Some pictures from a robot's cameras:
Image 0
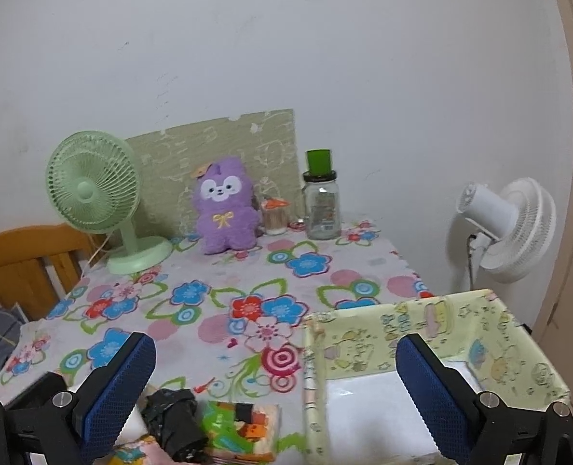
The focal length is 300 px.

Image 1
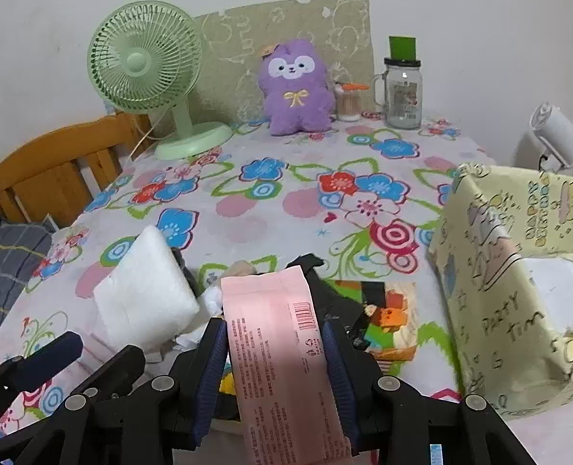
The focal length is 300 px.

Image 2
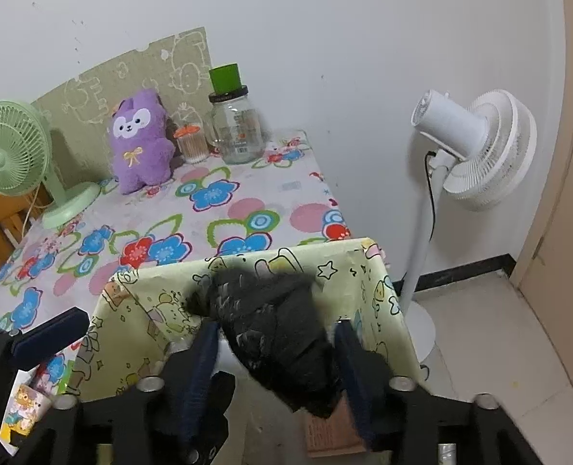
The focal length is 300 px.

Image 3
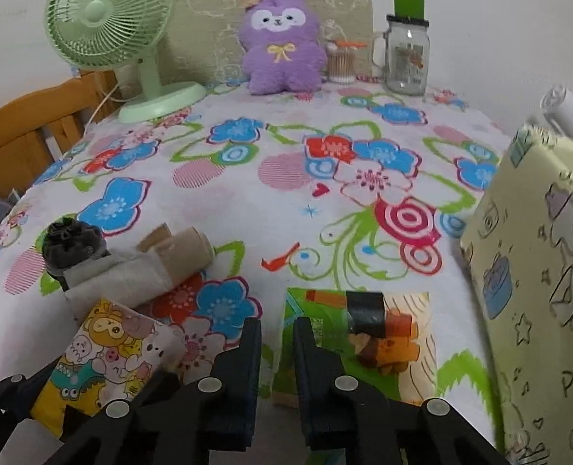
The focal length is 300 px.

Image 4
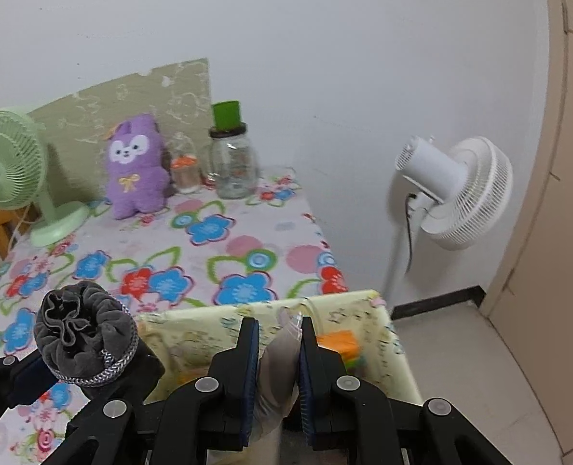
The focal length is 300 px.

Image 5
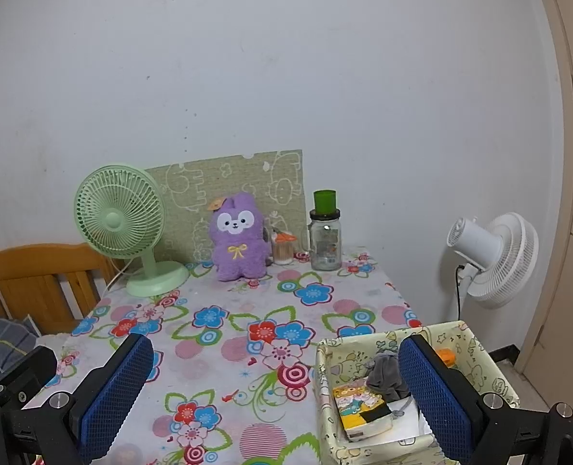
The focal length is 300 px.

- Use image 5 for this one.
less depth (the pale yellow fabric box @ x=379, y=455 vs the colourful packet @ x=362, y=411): pale yellow fabric box
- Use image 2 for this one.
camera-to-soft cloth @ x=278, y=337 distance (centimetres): 10.2
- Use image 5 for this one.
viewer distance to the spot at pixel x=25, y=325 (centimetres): 75.5
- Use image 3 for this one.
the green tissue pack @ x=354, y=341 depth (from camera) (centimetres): 11.4
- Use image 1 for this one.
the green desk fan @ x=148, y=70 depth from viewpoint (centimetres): 39.9
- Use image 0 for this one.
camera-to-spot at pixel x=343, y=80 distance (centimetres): 64.4
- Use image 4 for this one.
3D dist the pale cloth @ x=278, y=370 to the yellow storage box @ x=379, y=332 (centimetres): 12.6
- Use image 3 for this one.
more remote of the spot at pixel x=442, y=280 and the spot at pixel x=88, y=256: spot at pixel x=442, y=280
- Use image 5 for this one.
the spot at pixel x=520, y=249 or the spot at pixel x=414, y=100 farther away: spot at pixel x=414, y=100
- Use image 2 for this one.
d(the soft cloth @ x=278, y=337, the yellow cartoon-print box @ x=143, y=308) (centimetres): 15.6
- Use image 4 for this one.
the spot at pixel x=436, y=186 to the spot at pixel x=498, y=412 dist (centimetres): 91.5
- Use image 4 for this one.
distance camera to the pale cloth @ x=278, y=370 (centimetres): 9.8
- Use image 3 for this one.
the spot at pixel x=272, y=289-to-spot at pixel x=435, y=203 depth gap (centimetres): 5.0
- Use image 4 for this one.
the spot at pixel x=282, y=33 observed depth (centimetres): 53.7
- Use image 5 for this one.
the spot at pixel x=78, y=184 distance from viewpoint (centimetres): 72.4
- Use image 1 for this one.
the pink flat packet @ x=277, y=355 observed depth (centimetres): 10.8
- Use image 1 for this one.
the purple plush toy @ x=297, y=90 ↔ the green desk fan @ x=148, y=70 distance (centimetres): 27.0
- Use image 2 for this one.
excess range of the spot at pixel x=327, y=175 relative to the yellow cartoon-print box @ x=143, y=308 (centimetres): 53.2
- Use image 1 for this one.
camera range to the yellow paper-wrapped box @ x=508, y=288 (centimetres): 11.1
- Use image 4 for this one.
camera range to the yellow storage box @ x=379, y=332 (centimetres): 20.1
